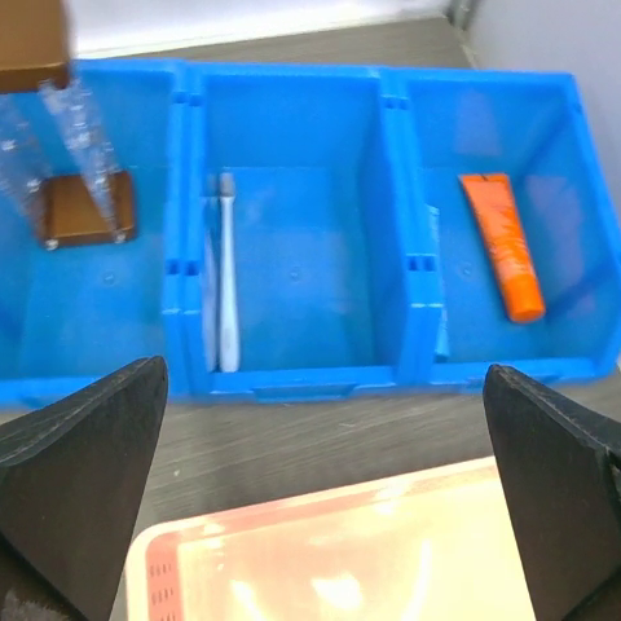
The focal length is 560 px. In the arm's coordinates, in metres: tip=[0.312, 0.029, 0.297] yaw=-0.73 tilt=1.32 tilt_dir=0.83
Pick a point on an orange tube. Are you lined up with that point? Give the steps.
Orange tube: at (487, 188)
Spot straight below the gripper: (299, 498)
Gap right in the image ≈ 0.165 m
Gap up in the image ≈ 0.277 m
Image right, in the arm's axes = (cos(yaw), sin(yaw)) = (cos(-0.73), sin(-0.73)) = (0.745, -0.667)
Image up, in the arm's axes = (-sin(yaw), cos(yaw)) = (0.667, 0.745)
Move = gap right * image right + gap up * image up = 0.165 * (0.745, -0.667) + 0.277 * (0.667, 0.745) = (0.308, 0.096) m
Target = tip + move = (0.312, 0.029) + (0.308, 0.096) = (0.620, 0.125) m
Distance to move = sqrt(0.308^2 + 0.096^2) = 0.323 m
Lined up (within 0.02 m)? 0.323 >= 0.02, so no
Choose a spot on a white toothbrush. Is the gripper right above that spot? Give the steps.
White toothbrush: at (227, 307)
Spot straight below the gripper: (299, 498)
Gap right in the image ≈ -0.063 m
Gap up in the image ≈ 0.145 m
Image right, in the arm's axes = (cos(yaw), sin(yaw)) = (cos(-0.73), sin(-0.73)) = (0.745, -0.667)
Image up, in the arm's axes = (-sin(yaw), cos(yaw)) = (0.667, 0.745)
Move = gap right * image right + gap up * image up = -0.063 * (0.745, -0.667) + 0.145 * (0.667, 0.745) = (0.050, 0.150) m
Target = tip + move = (0.312, 0.029) + (0.050, 0.150) = (0.362, 0.179) m
Distance to move = sqrt(0.050^2 + 0.150^2) = 0.158 m
Lined up (within 0.02 m)? 0.158 >= 0.02, so no
